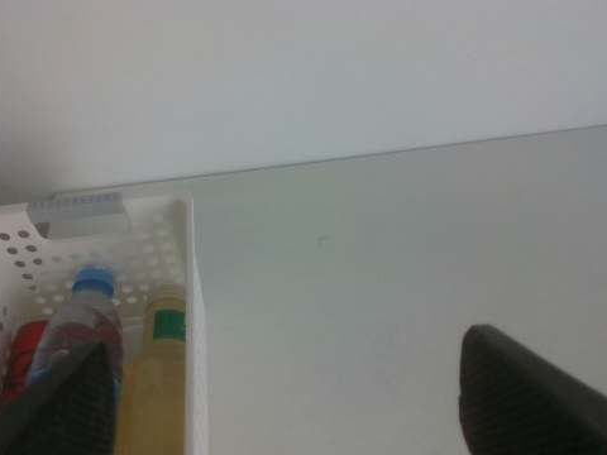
how far away is the dustbin at x=192, y=315 from the camera in this shot
(Unit: centimeters) Roughly is fine.
37 centimeters
Depth to point x=354, y=370, please. (Unit: centimeters) Roughly is fine.
48 centimeters
What's the camera depth reading for point x=18, y=191, in centimeters? Roughly is fine.
63 centimeters
Distance of point x=173, y=245 from the lens, in centimeters? Roughly is fine.
47 centimeters
What's the distance from my viewpoint to point x=245, y=94, in centimeters? Roughly is fine.
57 centimeters
What's the camera depth reading for point x=401, y=327, in centimeters? Roughly is fine.
51 centimeters
